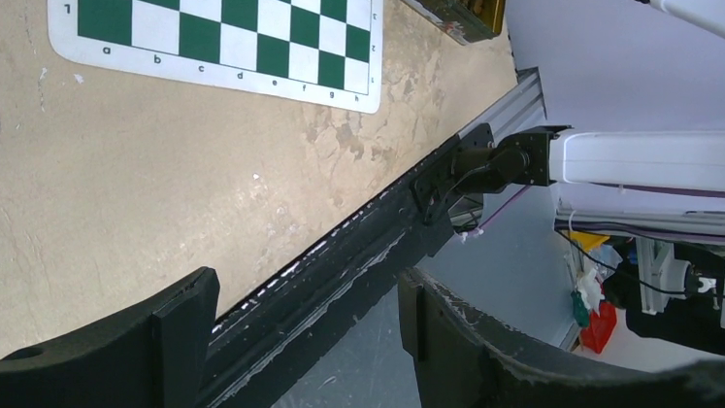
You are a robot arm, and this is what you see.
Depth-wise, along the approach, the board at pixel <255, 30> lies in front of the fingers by 31 cm.
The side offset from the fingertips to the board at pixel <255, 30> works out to 7 cm to the left.
